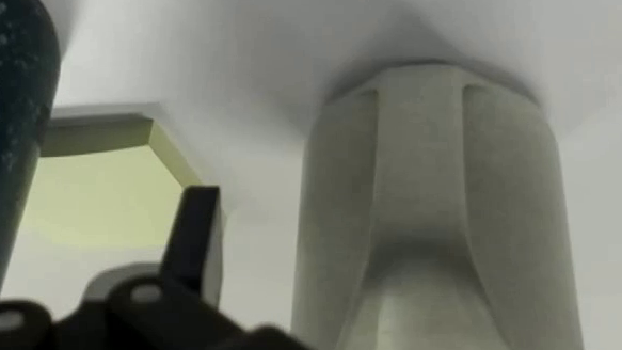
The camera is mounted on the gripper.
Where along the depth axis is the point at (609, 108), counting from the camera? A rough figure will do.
24 cm.
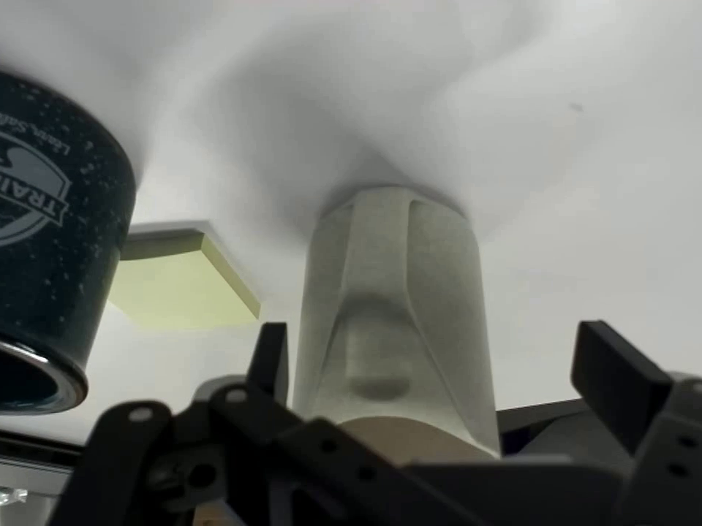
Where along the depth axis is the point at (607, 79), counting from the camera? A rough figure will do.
17 cm.
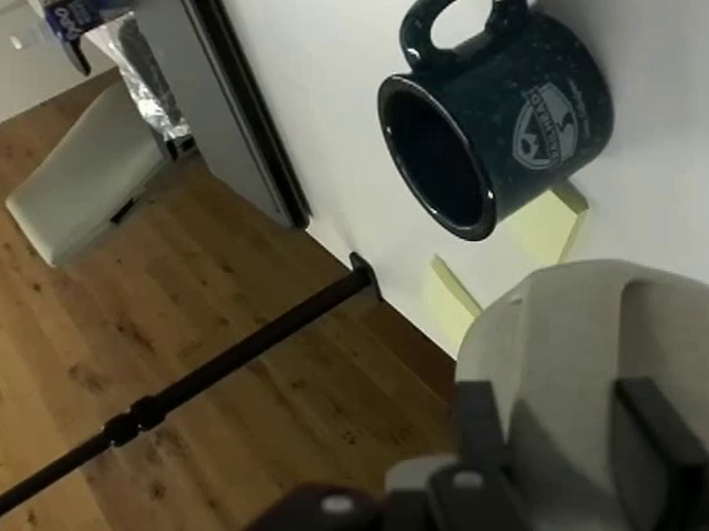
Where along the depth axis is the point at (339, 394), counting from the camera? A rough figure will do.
219 cm.
